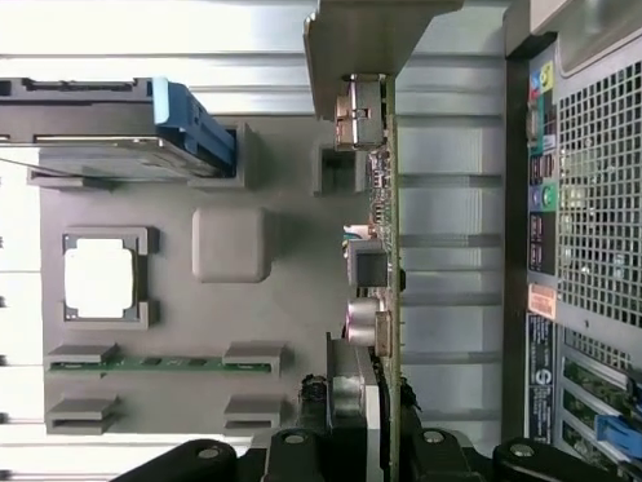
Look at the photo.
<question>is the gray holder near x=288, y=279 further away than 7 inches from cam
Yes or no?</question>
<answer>Yes</answer>
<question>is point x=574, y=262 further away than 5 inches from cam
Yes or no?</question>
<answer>Yes</answer>
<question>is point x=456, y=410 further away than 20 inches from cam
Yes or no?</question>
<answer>No</answer>
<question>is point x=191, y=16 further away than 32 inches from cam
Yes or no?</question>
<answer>No</answer>
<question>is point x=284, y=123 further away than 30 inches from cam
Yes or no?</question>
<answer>No</answer>
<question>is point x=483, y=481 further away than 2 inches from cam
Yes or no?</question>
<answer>Yes</answer>
